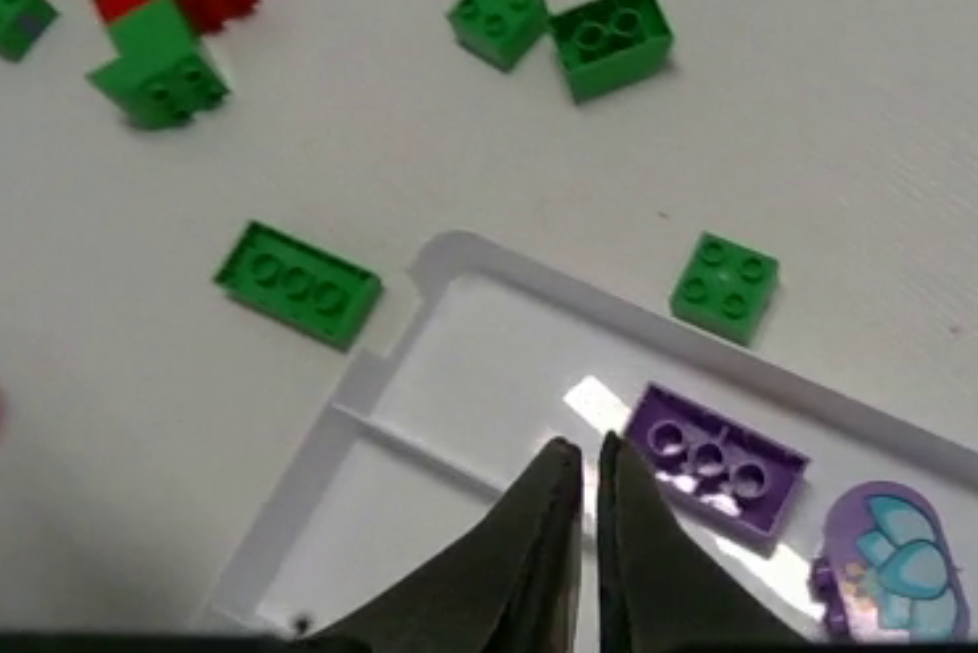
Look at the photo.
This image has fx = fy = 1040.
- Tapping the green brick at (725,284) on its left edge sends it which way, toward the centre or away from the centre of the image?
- away from the centre
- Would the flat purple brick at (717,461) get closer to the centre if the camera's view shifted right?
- yes
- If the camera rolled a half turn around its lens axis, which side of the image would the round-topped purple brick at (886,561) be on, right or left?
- left
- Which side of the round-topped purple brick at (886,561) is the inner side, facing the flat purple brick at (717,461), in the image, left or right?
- left
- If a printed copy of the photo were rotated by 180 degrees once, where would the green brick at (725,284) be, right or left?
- left
